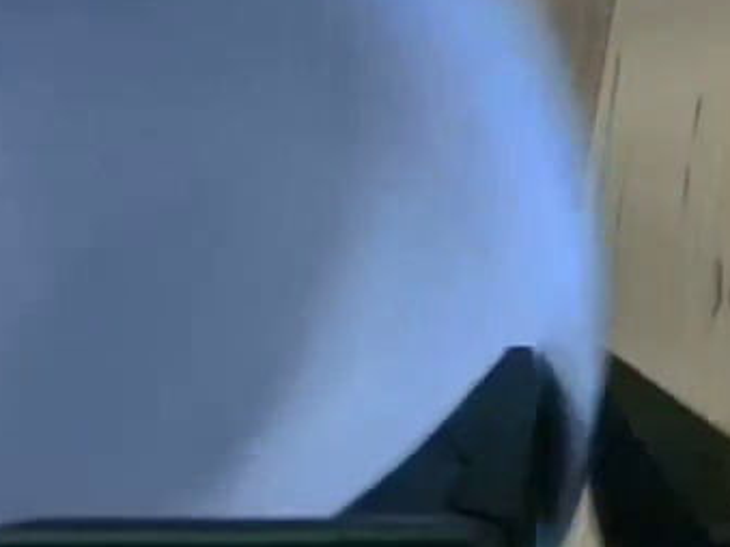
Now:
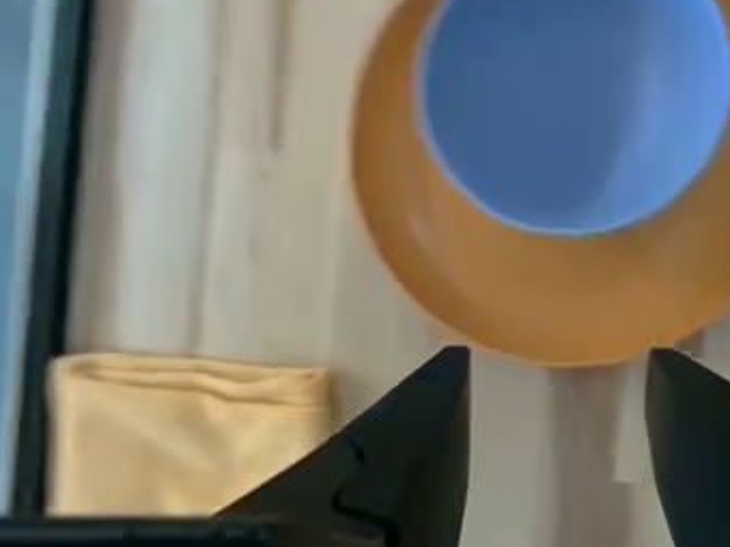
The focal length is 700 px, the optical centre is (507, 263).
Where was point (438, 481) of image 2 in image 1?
on the gripper
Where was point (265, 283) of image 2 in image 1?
out of view
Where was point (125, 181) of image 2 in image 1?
out of view
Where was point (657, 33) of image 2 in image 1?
out of view
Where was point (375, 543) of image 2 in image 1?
on the gripper
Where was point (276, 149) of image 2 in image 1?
out of view
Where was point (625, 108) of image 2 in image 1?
out of view
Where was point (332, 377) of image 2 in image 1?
out of view
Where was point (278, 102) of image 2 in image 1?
out of view
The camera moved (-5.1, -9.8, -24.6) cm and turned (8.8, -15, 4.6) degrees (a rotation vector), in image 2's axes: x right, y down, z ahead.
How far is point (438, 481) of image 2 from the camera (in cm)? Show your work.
In image 1: it moves with the camera, so can't triangulate
Depth by eye ~ 7.6 cm
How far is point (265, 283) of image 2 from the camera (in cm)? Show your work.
In image 1: out of view, so can't triangulate
Depth by eye ~ 44.1 cm
